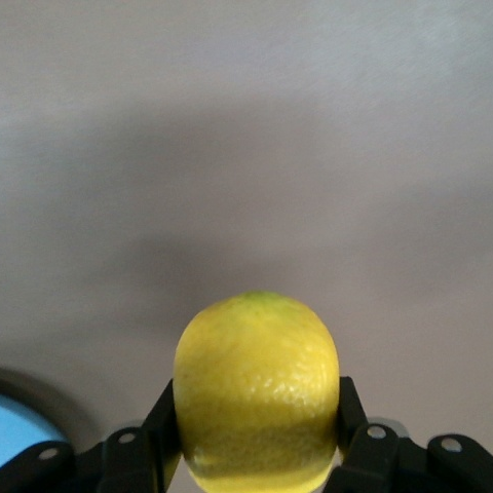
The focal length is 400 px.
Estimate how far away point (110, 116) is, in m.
0.255
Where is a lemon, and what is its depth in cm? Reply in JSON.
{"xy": [257, 358], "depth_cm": 12.9}
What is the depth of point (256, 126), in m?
0.259
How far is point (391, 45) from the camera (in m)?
0.243
